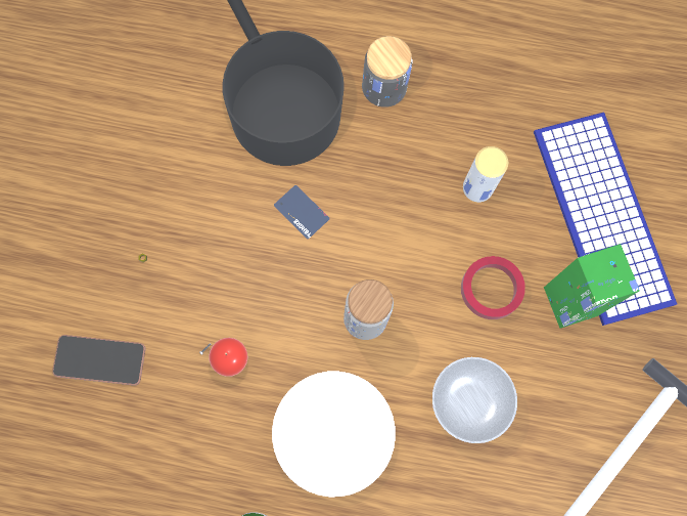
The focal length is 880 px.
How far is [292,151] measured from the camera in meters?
1.452

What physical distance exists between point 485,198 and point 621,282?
30.3 centimetres

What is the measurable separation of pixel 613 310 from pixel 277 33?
2.378 ft

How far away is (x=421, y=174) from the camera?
152.5cm

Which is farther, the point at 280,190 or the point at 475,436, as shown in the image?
the point at 280,190

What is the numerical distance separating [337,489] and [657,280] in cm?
63.6

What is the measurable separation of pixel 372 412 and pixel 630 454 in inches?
16.26

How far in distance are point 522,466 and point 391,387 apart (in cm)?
24.4

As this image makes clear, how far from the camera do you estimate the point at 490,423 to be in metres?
1.412

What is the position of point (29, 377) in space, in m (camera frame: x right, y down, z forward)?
(-0.513, 0.194, 1.422)

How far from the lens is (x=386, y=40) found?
1453 millimetres

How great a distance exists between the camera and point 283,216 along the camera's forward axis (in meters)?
1.500

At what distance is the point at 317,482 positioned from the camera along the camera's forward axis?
4.521 feet

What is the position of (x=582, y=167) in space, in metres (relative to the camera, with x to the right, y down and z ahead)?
(0.413, -0.156, 1.518)

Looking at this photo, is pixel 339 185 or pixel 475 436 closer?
pixel 475 436

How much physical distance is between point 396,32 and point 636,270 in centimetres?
59.7

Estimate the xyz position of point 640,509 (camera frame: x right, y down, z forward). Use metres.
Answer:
(0.472, 0.399, 1.395)

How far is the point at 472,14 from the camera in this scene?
160.4 cm

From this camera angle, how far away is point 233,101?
1.541 metres

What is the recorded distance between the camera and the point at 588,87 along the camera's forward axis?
61.96 inches
